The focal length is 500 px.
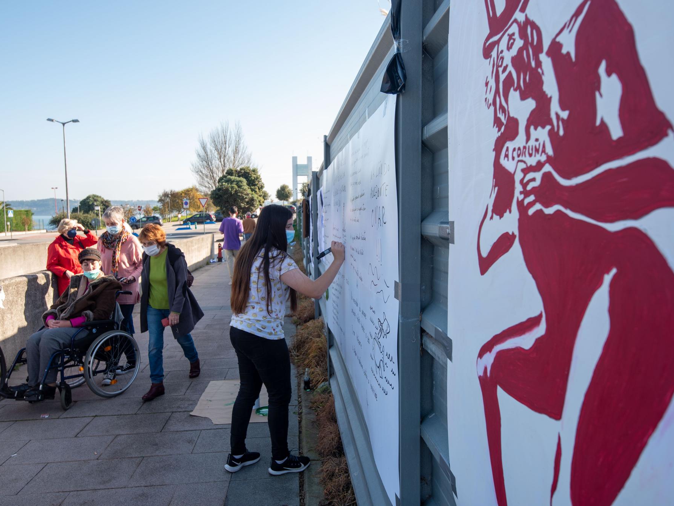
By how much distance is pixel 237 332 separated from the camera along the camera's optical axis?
3.38 meters

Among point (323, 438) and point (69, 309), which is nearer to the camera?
point (323, 438)

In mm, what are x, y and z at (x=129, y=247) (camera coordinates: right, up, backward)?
(-2512, 68, -5986)

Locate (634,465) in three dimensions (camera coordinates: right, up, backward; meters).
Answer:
(0.40, -0.29, -0.69)

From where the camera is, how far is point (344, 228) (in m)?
3.41

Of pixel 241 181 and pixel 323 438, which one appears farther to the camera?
pixel 241 181

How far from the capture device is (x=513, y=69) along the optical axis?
100 centimetres

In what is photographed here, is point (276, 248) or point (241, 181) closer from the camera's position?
point (276, 248)

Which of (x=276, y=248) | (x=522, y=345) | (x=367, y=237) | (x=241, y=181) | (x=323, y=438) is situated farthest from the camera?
(x=241, y=181)

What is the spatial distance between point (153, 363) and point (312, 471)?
229 centimetres

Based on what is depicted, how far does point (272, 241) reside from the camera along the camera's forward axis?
10.9 ft

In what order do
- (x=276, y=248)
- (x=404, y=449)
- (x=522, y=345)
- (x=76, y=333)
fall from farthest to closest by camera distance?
(x=76, y=333)
(x=276, y=248)
(x=404, y=449)
(x=522, y=345)

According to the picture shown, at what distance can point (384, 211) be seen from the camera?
206 cm

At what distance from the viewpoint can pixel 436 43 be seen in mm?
1655

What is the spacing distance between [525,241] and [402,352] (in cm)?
95

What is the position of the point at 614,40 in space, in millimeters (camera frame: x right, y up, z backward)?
(380, 291, -697)

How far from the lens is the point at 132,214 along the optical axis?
41.7m

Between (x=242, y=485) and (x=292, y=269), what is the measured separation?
1.61 metres

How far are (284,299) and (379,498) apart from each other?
1441 mm

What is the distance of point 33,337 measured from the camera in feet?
15.7

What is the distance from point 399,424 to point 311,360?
4.04 meters

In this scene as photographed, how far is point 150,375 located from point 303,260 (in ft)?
37.8

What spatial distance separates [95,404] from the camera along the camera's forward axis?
16.7 ft
